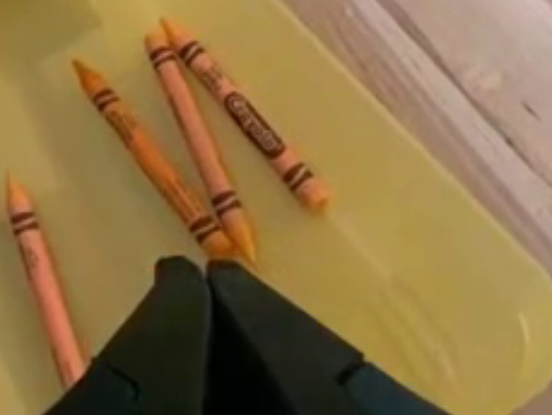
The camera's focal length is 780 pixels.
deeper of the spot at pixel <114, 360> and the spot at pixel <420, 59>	spot at pixel <420, 59>
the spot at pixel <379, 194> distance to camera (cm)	25.6
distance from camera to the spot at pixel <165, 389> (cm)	6.8
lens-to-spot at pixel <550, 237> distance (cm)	25.8
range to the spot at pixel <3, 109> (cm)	27.6
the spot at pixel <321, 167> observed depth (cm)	26.1
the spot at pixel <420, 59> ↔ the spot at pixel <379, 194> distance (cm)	5.7
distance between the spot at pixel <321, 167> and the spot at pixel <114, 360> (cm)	19.2
